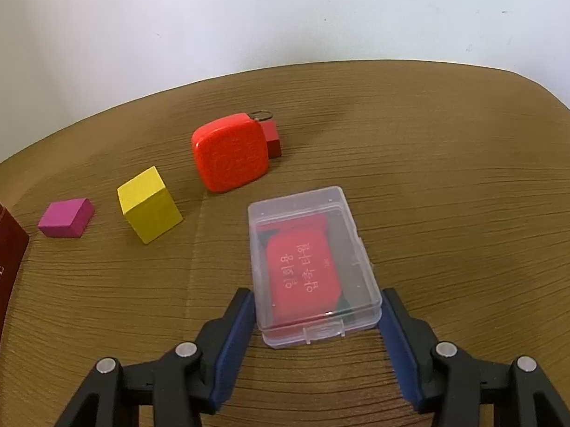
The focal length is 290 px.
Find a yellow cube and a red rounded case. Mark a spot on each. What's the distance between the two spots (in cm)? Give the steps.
Yellow cube: at (149, 204), depth ≈ 15.4 cm
Red rounded case: at (232, 157), depth ≈ 18.4 cm
Gap across the image ≈ 5.6 cm
Depth gap = 18.4 − 15.4 = 3.0 cm
Straight-line distance = √(gap across the image² + depth gap²) = √(5.6² + 3.0²) = 6.4 cm
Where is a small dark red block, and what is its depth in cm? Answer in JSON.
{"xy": [274, 140], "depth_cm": 20.1}
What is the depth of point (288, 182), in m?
0.192
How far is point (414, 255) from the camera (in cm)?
14.7
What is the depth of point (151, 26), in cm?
28.5
